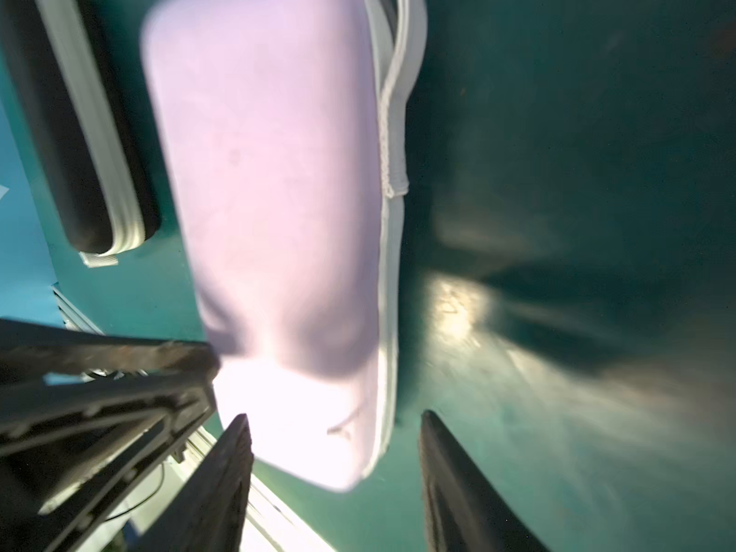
If you packed items into a bag while scanning the picture left to right, would the black sleeve at column 77, row 143 go in after the grey pull strap at column 395, row 120?
=> no
If the camera were pointing due north, would the black sleeve at column 77, row 143 be east or west of the grey pull strap at column 395, row 120?
=> west
Would a stick that only spans the distance from the camera to the black sleeve at column 77, row 143 be long enough to touch the grey pull strap at column 395, row 120 from the camera?
=> yes
Suppose a radar at the camera lens pinged once. Would the echo off the grey pull strap at column 395, row 120 arrive before the echo off the black sleeve at column 77, row 143?
=> yes
